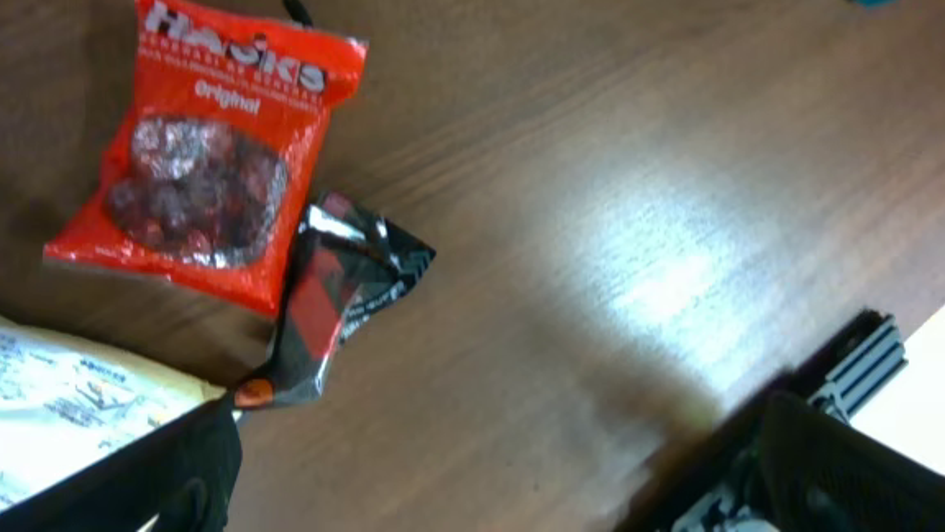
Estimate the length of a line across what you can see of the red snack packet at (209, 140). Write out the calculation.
Physical size: about 14.1 cm
Edges: (162, 275), (253, 18)
Size in the image = sqrt((253 - 162)^2 + (275 - 18)^2) = 273 px
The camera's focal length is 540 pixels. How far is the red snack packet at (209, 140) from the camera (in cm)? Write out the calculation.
Depth = focal length * physical size / size in the image = 540 * 14.1 / 273 = 27.9 cm
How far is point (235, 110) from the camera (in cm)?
27.2
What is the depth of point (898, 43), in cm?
49.7
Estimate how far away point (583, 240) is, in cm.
39.4
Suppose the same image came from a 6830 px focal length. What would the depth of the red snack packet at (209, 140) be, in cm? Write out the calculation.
Depth = focal length * physical size / size in the image = 6830 * 14.1 / 273 = 352.8 cm
